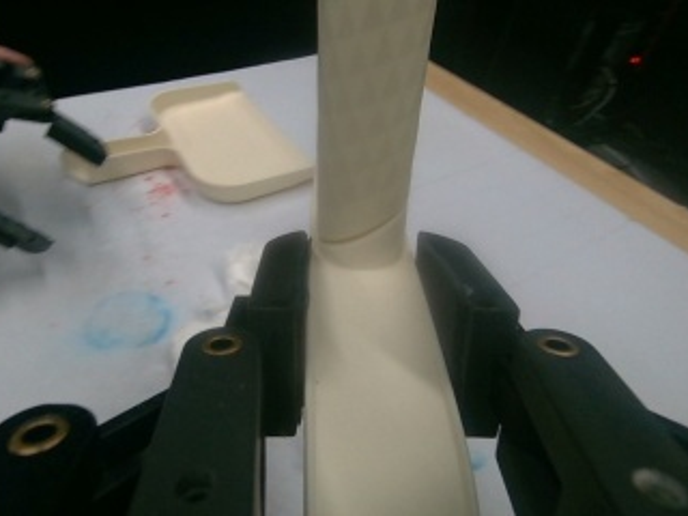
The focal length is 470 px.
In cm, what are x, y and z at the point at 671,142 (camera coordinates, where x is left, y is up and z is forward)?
(-111.5, 39.3, 163.0)

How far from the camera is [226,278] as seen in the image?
1.006 feet

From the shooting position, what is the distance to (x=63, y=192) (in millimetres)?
351

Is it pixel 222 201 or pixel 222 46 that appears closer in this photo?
pixel 222 201

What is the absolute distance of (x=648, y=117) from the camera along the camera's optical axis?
170.3 centimetres

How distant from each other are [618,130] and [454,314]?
2076 mm

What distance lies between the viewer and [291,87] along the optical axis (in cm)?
51.4

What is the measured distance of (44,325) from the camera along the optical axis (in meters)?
0.266

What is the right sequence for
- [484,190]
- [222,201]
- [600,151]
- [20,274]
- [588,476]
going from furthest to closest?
[600,151] → [484,190] → [222,201] → [20,274] → [588,476]

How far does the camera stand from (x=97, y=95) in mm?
460

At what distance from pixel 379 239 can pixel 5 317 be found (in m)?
0.272

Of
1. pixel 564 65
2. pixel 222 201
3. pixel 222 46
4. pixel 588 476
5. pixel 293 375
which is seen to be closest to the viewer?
pixel 588 476

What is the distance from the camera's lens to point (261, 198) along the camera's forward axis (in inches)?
14.53

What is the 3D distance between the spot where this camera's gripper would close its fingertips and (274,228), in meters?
0.242

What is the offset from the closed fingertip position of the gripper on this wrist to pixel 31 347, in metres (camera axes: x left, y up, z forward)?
(0.181, -0.044, 0.142)

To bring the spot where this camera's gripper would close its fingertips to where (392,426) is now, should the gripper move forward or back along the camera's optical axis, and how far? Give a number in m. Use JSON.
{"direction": "back", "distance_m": 0.039}

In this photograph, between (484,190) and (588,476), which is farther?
(484,190)

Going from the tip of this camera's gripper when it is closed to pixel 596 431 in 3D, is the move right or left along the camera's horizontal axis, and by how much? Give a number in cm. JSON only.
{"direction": "right", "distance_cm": 2.6}

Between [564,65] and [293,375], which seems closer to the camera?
[293,375]

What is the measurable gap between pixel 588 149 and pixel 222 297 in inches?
75.53

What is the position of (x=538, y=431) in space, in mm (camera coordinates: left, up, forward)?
(-26, -23, 63)

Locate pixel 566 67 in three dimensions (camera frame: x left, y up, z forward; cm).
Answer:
(-74.3, 63.8, 158.8)

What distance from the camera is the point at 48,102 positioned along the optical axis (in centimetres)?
29.2

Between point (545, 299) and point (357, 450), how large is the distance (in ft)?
0.946

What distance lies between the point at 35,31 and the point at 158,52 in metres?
0.152

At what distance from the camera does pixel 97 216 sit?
1.103ft

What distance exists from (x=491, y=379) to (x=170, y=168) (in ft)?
1.187
